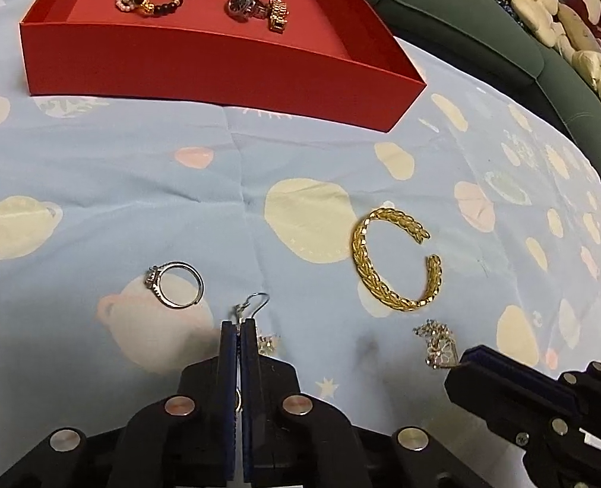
The 3D distance between point (394, 133) and point (460, 441) comes to 8.2 inches.
The distance between the lens and point (196, 254) is 6.1 inches.
Of point (59, 314) and point (415, 235), the one sitting further away is point (415, 235).
Of point (345, 271) and point (394, 133), the one nearer the lens is point (345, 271).
As the crow flies, point (196, 254) to point (72, 272) is 2.1 inches.
Measured from the camera, point (460, 441) is 6.5 inches away.
Point (72, 272) sits 5.1 inches from the camera.
